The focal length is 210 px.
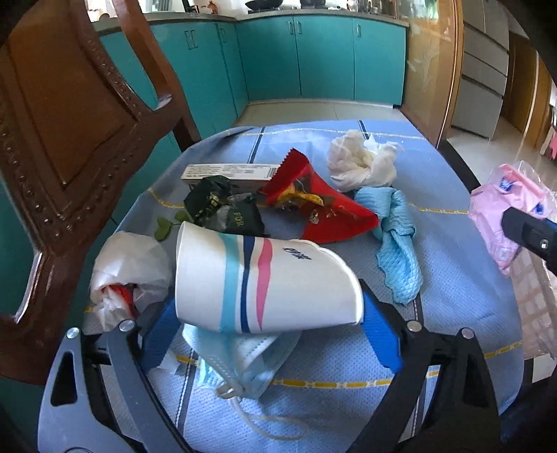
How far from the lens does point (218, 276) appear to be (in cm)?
8.1

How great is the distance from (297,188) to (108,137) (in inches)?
7.45

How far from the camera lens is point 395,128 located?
28.3 cm

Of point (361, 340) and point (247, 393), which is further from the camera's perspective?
point (361, 340)

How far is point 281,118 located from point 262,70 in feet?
1.538

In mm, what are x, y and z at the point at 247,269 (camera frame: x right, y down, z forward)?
(-9, 18, 85)

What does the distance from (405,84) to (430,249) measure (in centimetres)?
178.0

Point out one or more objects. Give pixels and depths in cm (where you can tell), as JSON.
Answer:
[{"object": "dark wrapper", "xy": [223, 209], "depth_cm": 14.9}, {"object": "white paper cup", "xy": [265, 282], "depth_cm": 8.5}, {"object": "blue face mask", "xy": [240, 359], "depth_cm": 8.9}, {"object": "white plastic bag", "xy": [129, 268], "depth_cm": 11.4}, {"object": "wooden chair", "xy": [70, 146]}, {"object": "blue tablecloth", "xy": [348, 394], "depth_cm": 9.6}]

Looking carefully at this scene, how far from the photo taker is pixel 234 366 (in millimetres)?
87

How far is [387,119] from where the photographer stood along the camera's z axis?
4.008ft

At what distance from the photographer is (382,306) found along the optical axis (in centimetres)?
8.2

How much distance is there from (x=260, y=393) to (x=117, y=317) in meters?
0.108

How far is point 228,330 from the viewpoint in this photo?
3.25 inches

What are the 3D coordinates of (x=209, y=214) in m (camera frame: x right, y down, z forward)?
(-0.046, -0.007, 0.158)

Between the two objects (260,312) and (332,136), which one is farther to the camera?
(332,136)

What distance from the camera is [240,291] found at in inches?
3.20

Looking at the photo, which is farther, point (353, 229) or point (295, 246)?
point (353, 229)

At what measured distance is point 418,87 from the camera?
97.8cm
